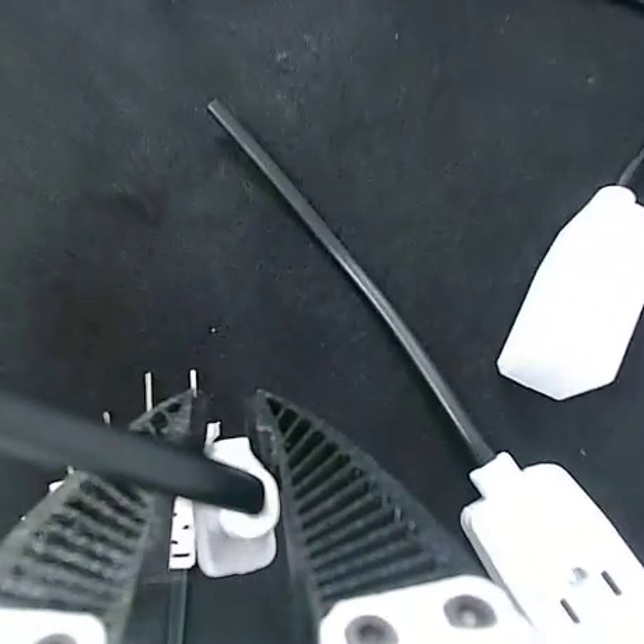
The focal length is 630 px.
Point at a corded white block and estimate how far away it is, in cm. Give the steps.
Position in the image: (578, 315)
Opposite edges: (545, 393), (633, 193)
Size in the image = √((633 - 545)² + (393 - 193)²) = 219 px
Real size ≈ 5.7 cm
Distance = focal length · real size / size in the image = 630 · 5.7 / 219 = 16.4 cm
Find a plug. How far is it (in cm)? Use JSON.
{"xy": [543, 539], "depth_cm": 15.2}
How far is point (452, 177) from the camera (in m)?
0.19
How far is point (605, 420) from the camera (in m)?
0.17
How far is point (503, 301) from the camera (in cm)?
18.2
